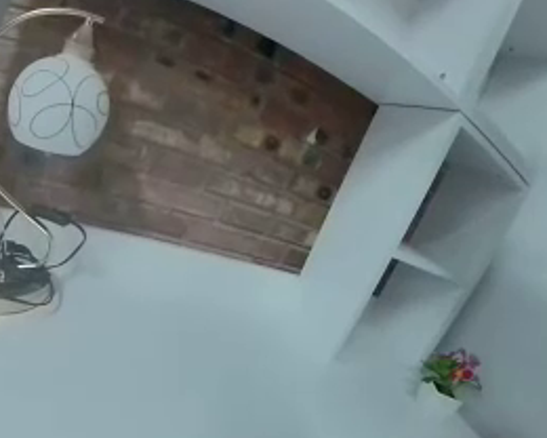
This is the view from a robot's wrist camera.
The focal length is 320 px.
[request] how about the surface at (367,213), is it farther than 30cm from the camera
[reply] Yep.
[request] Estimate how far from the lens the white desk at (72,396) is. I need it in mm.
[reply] About 300mm from the camera.
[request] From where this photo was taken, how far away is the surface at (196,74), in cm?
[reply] Looks like 63.1cm.
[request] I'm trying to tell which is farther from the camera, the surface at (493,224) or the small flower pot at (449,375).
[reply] The surface at (493,224) is more distant.
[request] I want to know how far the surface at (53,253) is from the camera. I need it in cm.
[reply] About 54.7cm.
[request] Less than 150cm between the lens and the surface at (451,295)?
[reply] Yep.
